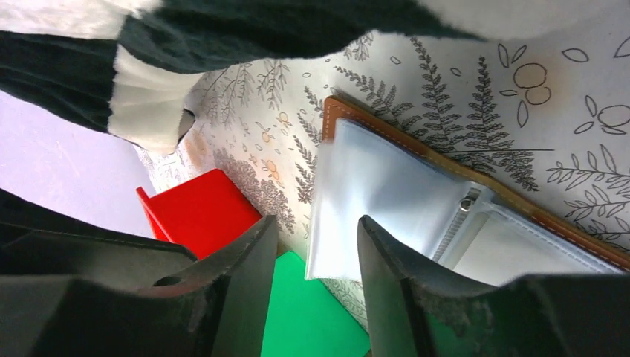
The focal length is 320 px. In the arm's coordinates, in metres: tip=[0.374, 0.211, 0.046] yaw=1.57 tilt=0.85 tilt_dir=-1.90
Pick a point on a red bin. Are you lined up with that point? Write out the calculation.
Red bin: at (202, 213)
Going straight down, the gripper lands at: (357, 195)
Offset right in the image ≈ -0.150 m
Offset up in the image ≈ -0.091 m
Image right, in the arm's axes = (cos(yaw), sin(yaw)) = (cos(1.57), sin(1.57)) = (0.001, 1.000)
Image up, in the arm's axes = (-sin(yaw), cos(yaw)) = (-1.000, 0.001)
Move = offset right × image right + offset up × image up = -0.150 × (0.001, 1.000) + (-0.091) × (-1.000, 0.001) = (0.091, -0.150) m
Target = tip + move = (0.374, 0.211) + (0.091, -0.150) = (0.465, 0.061) m
Distance to move = √(0.091² + (-0.150)²) = 0.175 m
Lined up (within 0.02 m)? 0.175 ≥ 0.02, so no
